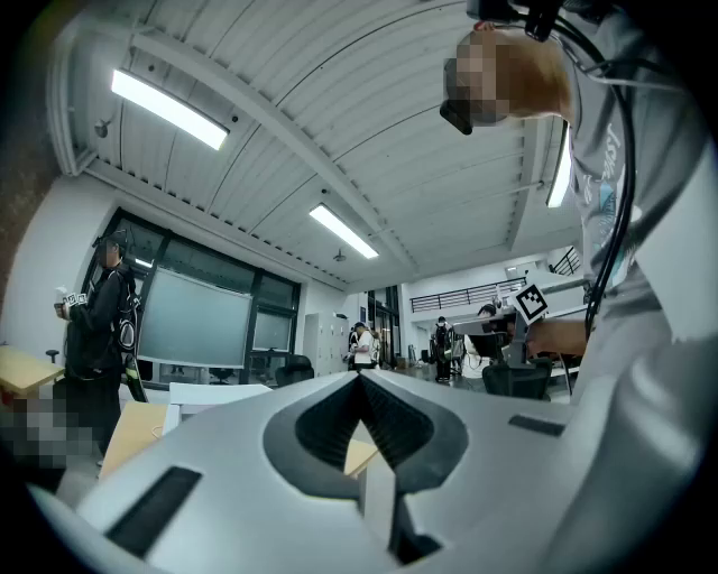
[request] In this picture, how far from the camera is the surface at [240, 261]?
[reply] Its depth is about 107.1 in.
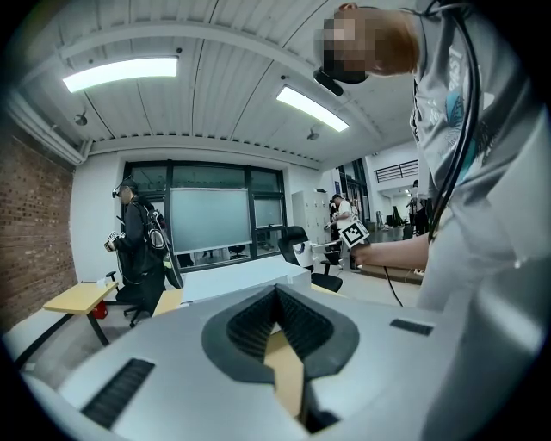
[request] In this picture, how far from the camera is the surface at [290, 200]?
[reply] Its depth is about 127.9 in.
